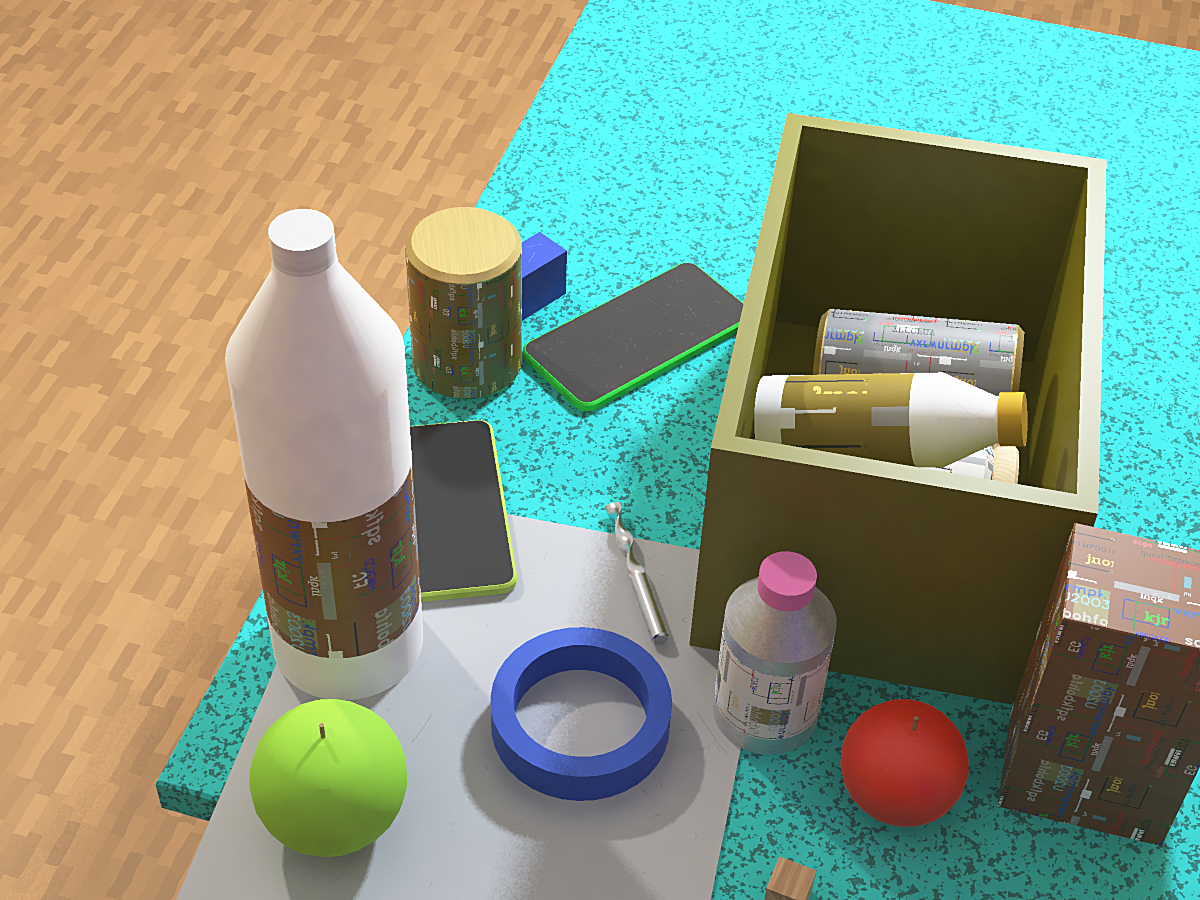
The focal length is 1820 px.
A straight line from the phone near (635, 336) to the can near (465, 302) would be 5.9 inches long.
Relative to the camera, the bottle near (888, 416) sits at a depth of 39.2 inches.
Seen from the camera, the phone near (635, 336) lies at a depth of 49.0 inches.
